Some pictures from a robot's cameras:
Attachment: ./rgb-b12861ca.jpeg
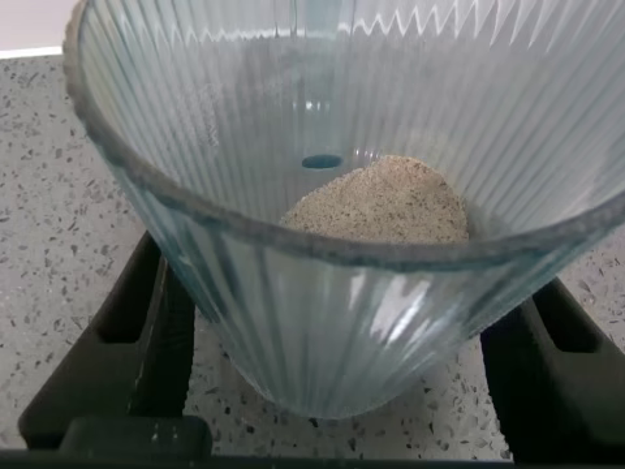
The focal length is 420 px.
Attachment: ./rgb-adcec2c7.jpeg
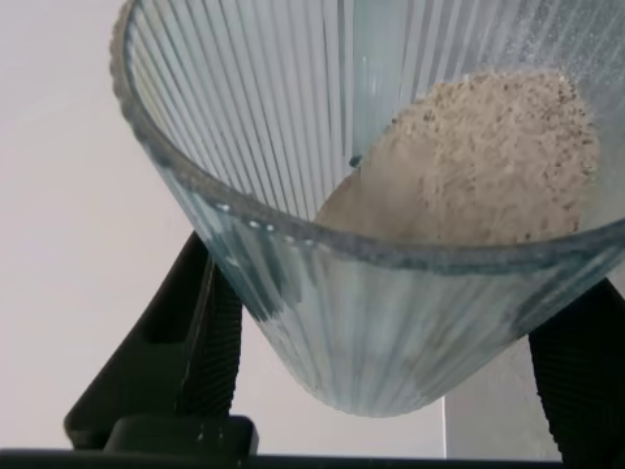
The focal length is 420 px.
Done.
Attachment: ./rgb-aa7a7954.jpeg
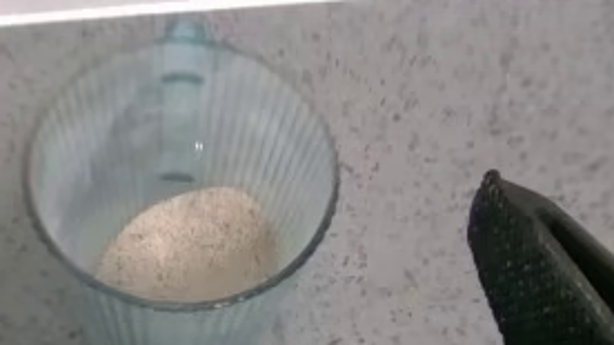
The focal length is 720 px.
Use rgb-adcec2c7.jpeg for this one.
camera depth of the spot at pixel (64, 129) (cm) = 33.3
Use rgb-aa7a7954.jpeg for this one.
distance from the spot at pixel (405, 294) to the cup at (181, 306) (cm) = 14.5
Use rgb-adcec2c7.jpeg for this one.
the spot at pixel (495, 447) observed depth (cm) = 52.5
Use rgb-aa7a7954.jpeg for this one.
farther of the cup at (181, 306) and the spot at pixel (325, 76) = spot at pixel (325, 76)
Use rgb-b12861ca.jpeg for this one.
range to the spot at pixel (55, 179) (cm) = 18.1
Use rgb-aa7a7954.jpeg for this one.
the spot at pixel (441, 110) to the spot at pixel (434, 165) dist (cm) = 3.1
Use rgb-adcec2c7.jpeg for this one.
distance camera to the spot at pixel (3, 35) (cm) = 30.2
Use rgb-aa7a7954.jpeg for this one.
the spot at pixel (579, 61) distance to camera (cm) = 37.8
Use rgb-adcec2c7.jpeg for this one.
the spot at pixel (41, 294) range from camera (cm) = 39.7
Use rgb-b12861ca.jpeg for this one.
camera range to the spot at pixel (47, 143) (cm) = 18.9
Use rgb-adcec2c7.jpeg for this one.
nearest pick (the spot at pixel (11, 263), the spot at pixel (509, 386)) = spot at pixel (11, 263)
